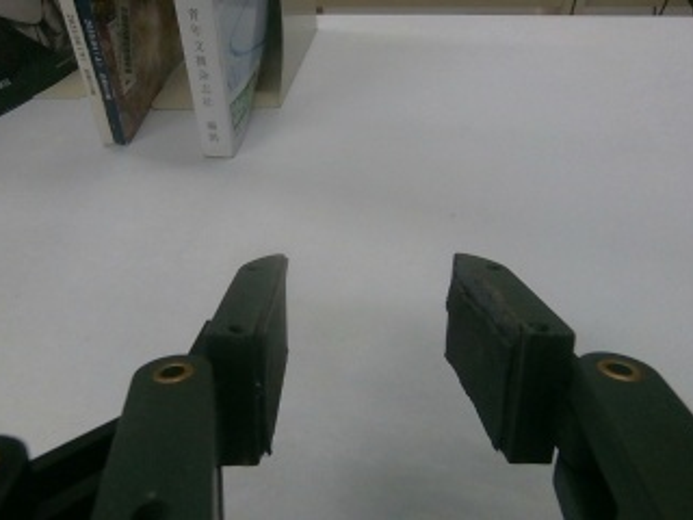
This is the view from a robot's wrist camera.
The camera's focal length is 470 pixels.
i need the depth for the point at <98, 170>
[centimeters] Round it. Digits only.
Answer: 24
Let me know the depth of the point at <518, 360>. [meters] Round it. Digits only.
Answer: 0.07
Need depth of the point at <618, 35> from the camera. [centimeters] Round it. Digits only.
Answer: 33
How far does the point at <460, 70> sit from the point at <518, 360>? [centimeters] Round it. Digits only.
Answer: 27
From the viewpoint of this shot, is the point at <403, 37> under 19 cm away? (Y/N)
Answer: N
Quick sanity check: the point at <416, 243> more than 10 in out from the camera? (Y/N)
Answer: N
